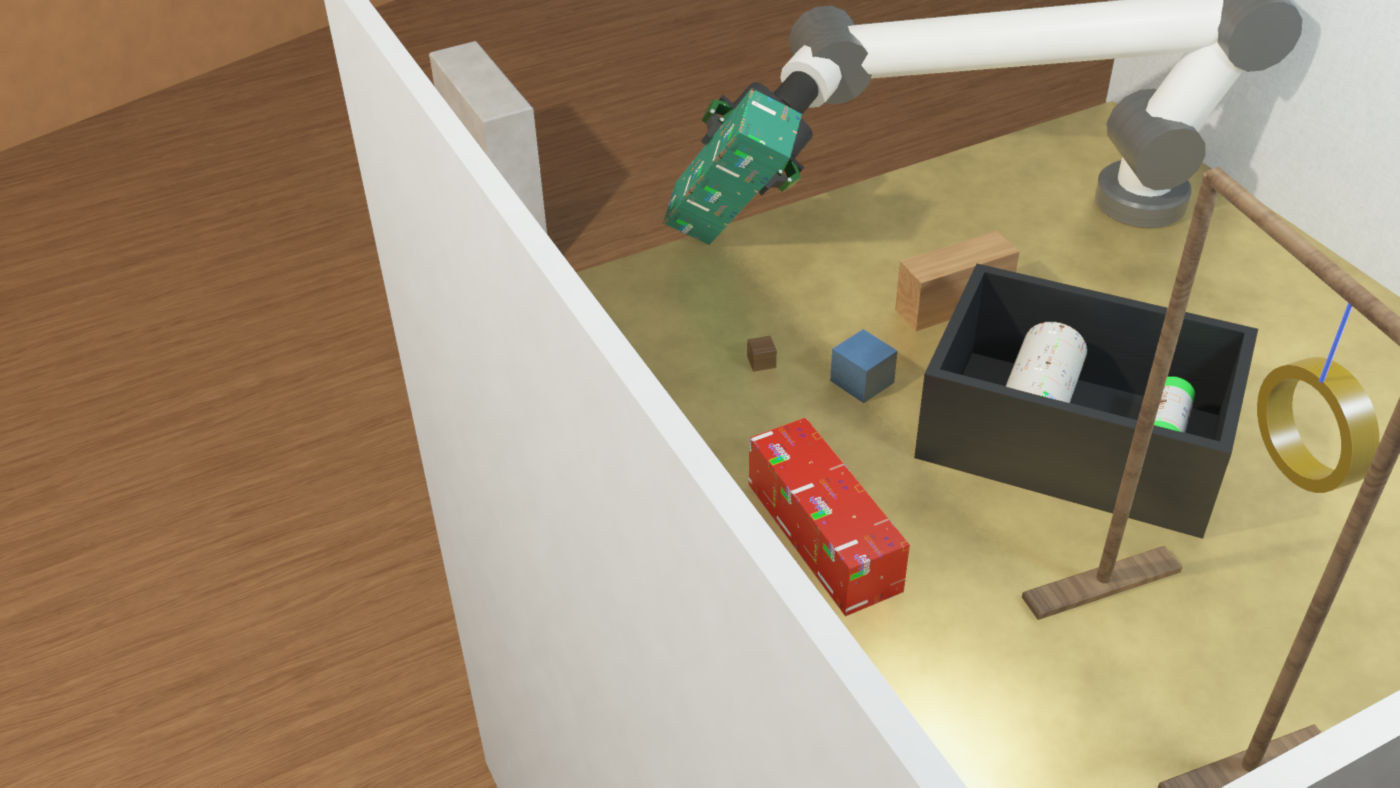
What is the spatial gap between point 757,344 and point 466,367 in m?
0.378

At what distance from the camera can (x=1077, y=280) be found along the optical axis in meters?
1.711

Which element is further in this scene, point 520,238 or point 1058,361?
point 1058,361

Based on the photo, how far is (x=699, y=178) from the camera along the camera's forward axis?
1.655 m

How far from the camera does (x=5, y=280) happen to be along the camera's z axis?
3.292 meters

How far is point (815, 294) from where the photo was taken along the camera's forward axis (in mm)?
1699

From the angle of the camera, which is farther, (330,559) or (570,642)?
(330,559)

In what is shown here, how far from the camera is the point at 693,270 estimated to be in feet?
5.704

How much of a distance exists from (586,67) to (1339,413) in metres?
3.262

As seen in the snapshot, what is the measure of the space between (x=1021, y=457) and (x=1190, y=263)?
0.384 m

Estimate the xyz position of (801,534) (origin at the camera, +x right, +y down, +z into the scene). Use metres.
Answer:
(0.099, 0.138, 1.366)

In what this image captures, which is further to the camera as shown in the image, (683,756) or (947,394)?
(947,394)

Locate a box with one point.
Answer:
(732,167)

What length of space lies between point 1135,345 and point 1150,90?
43.1 centimetres

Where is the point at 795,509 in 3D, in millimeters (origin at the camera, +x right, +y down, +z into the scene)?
(93, 113, 1360)

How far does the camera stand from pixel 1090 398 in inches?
60.94

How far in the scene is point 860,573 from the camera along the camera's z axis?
1.296 meters

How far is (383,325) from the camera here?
3.144 meters
